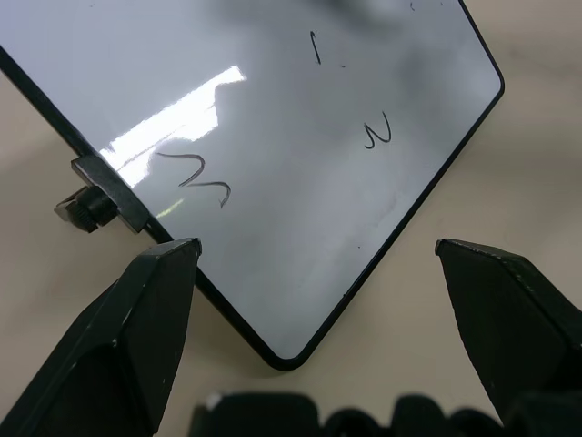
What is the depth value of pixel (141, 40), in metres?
0.137 metres.
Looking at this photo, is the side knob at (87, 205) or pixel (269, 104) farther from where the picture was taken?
Pixel (269, 104).
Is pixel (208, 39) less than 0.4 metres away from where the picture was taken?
Yes.
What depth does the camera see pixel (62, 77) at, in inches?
4.8 inches.
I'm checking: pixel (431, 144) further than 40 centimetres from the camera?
No.
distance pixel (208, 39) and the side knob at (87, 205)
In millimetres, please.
87 millimetres.
